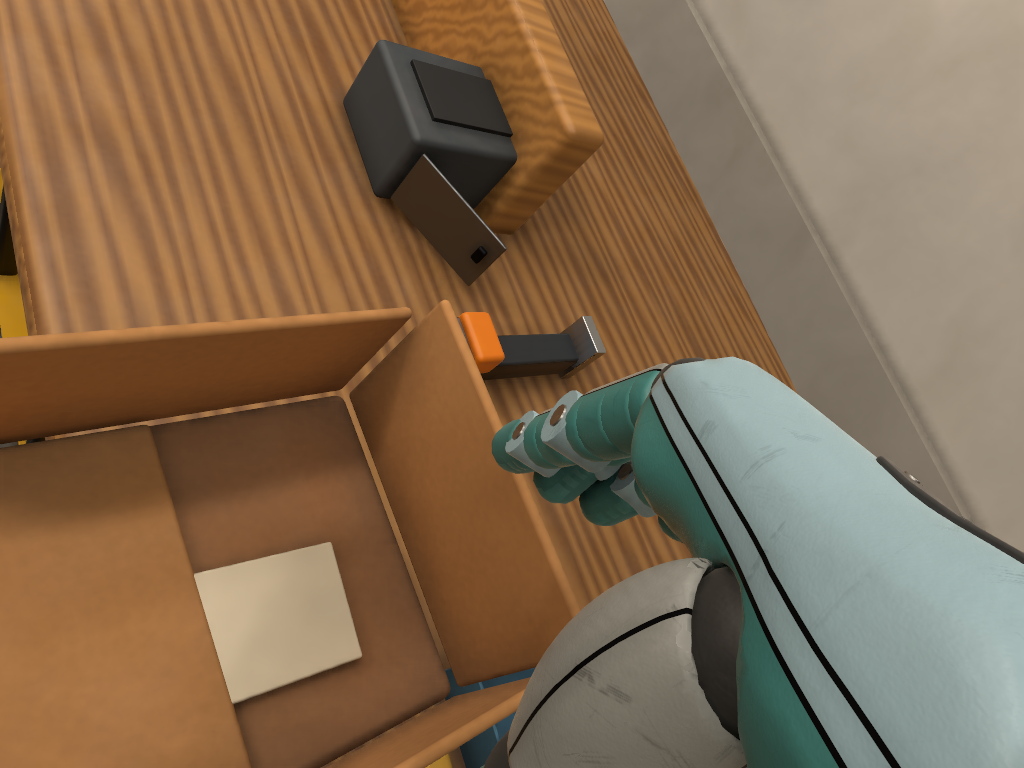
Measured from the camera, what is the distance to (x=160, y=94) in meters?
0.690

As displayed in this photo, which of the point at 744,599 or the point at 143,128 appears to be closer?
the point at 744,599

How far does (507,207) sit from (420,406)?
20.81 inches

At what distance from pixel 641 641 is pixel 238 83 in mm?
807

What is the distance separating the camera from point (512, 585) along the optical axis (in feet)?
1.111

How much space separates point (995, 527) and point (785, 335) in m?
0.912

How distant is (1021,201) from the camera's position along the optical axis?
216.6 cm

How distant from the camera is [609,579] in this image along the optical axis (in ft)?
2.477

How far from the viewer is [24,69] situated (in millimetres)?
618

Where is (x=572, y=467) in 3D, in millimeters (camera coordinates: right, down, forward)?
(18, 25, 219)

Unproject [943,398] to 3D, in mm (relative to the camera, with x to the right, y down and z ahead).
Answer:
(1416, 48, 2361)

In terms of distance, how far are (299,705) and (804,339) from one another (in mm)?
2601

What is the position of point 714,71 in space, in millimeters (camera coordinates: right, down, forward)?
(797, -1230, 2832)

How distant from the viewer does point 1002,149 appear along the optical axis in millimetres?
2193

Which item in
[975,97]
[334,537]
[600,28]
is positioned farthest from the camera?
[975,97]

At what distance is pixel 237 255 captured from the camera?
661 millimetres

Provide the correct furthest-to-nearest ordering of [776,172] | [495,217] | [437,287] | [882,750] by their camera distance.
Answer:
[776,172] → [495,217] → [437,287] → [882,750]

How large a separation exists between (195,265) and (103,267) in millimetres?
73

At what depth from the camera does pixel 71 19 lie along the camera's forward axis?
668mm

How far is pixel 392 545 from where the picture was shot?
0.399 meters

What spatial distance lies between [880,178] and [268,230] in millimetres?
2377

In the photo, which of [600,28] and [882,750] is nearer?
[882,750]

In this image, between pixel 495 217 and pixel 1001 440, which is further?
pixel 1001 440
